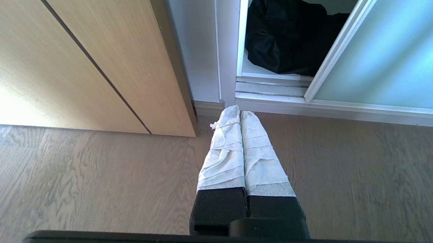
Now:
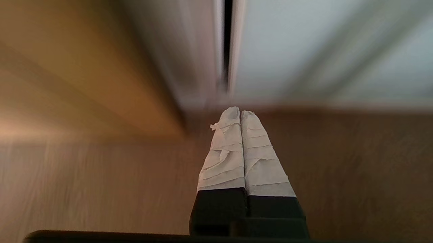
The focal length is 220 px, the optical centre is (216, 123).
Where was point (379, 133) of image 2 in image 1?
[422, 148]
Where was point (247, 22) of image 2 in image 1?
out of view
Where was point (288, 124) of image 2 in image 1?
[311, 130]
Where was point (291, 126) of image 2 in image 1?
[316, 132]
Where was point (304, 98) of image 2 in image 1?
[331, 100]
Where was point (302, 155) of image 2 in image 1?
[329, 165]
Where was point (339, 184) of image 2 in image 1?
[376, 204]
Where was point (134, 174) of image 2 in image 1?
[133, 172]
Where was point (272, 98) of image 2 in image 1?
[295, 98]
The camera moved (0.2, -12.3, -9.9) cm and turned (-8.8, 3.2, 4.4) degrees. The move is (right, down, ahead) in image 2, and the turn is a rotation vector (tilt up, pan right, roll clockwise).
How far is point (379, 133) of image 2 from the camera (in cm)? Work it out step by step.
Same point in image 1: (422, 148)
Lens distortion: small
With the camera's turn undone = (422, 148) rotated by (8.8, -3.2, -4.4) degrees = (400, 99)
Disparity in y = 99 - 133 = -34 px
Pixels from centre = 99 - 123 = -24 px
Depth = (focal length × move down - pixels from centre × move ahead) / disparity = (220 × (-12.3) - (-24) × (-9.9)) / (-34) = (-2706 - 237.6) / (-34) = -2943.6 / (-34) = 86.6 cm
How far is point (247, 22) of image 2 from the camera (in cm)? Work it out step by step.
Same point in image 1: out of view, so can't triangulate
Depth ≈ 45.7 cm
